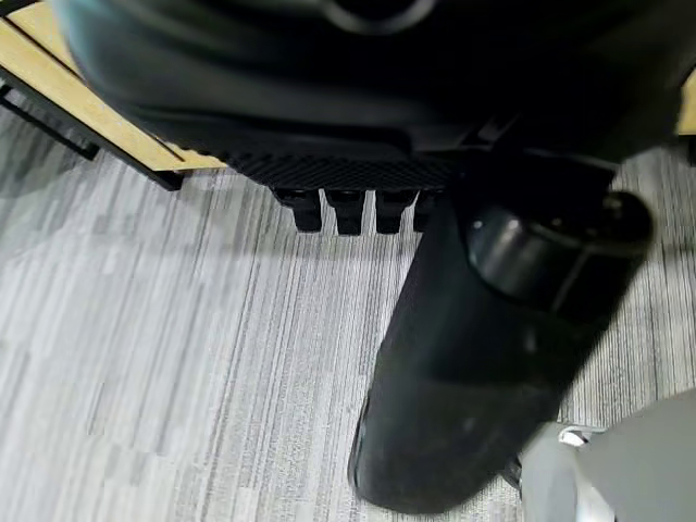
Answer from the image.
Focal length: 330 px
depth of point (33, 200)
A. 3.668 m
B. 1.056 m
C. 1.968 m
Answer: B. 1.056 m
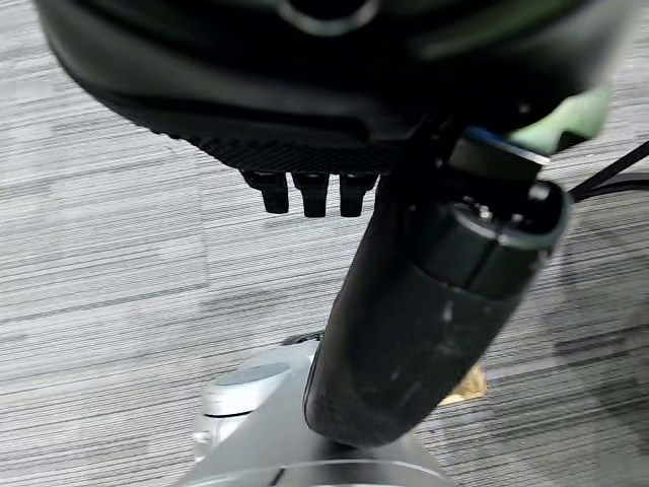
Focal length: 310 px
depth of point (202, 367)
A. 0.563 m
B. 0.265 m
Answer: A. 0.563 m
